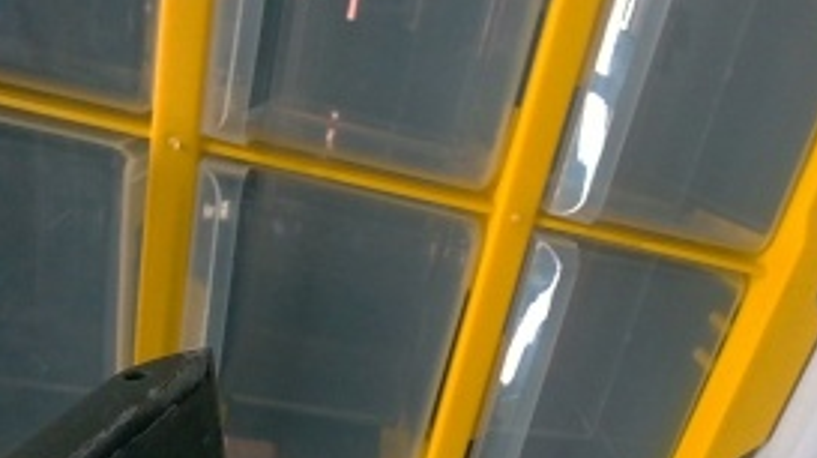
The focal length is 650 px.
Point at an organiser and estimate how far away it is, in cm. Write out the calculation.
Location: (330, 261)
Edge pixels: (188, 321), (441, 368)
Apparent size = √((441 - 188)² + (368 - 321)²) = 257 px
Physical size ≈ 7.9 cm
Depth = focal length × physical size / apparent size = 650 × 7.9 / 257 = 20.0 cm
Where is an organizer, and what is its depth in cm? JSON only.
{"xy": [498, 178], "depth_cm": 19.2}
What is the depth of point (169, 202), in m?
0.175
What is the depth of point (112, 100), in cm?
16.8
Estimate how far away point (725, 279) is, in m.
0.220
